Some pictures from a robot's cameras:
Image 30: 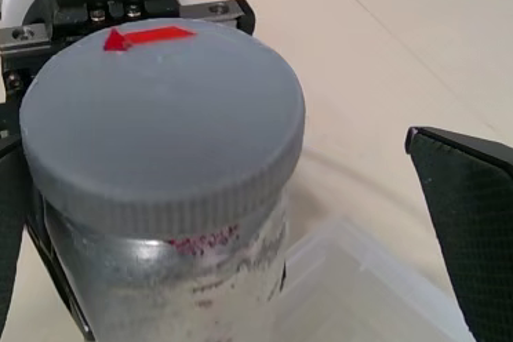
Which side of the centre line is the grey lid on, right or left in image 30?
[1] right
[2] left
2
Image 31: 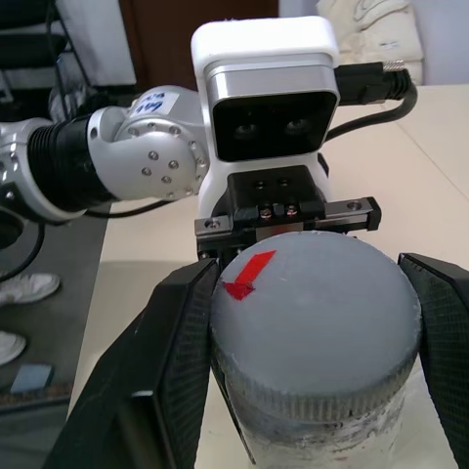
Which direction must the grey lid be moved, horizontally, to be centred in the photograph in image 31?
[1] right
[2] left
2
